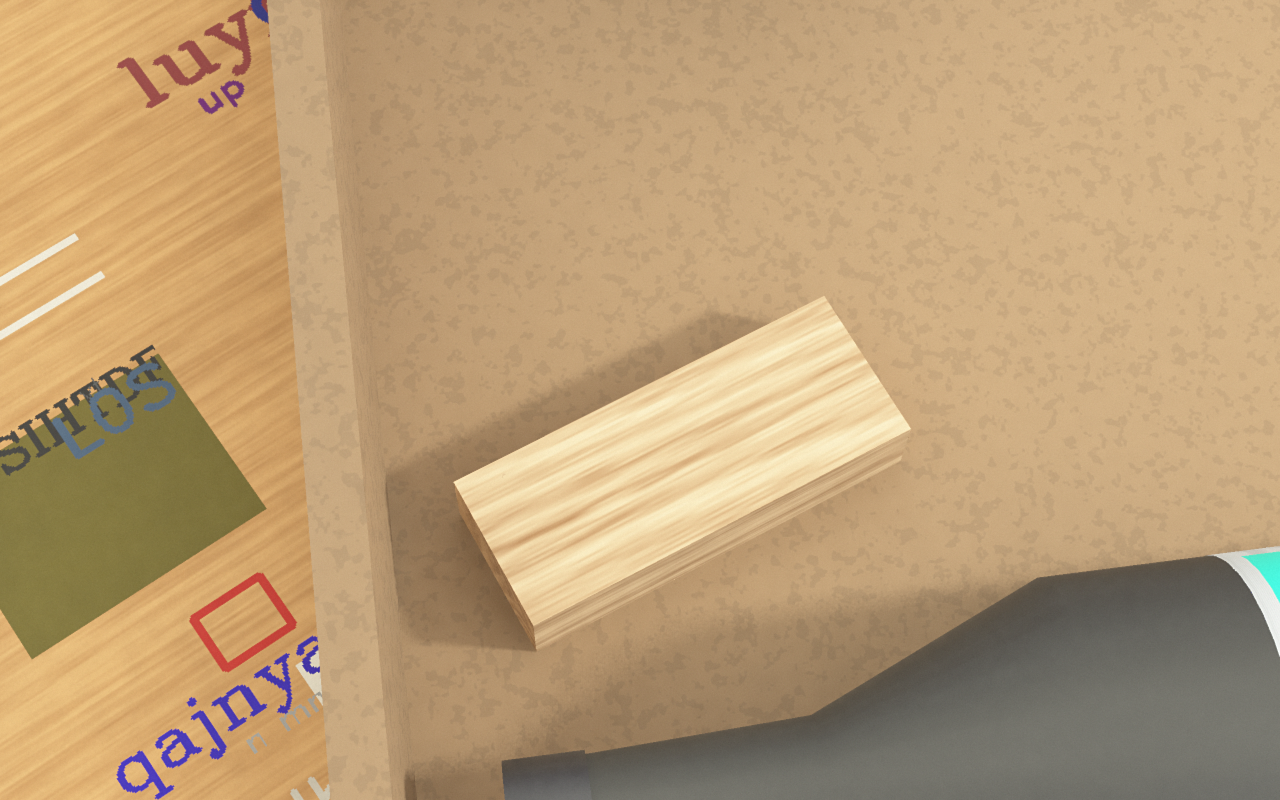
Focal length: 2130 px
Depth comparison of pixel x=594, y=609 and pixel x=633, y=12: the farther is pixel x=633, y=12.
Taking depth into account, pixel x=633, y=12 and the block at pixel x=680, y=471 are 13.8 cm apart.
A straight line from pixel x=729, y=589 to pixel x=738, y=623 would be 0.8 cm long.
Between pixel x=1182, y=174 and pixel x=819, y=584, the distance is 14.5 cm.
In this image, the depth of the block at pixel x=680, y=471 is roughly 48.4 cm.
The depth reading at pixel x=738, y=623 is 49.0 cm.
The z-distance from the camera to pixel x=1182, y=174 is 53.8 cm.
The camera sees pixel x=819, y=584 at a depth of 49.4 cm.
